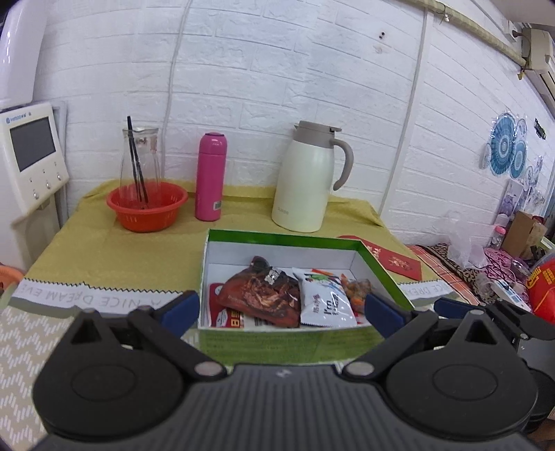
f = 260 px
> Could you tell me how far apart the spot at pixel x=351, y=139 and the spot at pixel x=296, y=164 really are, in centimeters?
22.0 cm
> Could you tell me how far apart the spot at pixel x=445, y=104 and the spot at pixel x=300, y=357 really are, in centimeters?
89.5 cm
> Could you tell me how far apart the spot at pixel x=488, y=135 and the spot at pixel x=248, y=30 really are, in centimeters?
102.4 cm
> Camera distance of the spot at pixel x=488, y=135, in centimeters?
80.5 cm
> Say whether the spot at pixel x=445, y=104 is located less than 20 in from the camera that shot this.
no
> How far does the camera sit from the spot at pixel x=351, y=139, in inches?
26.8 in
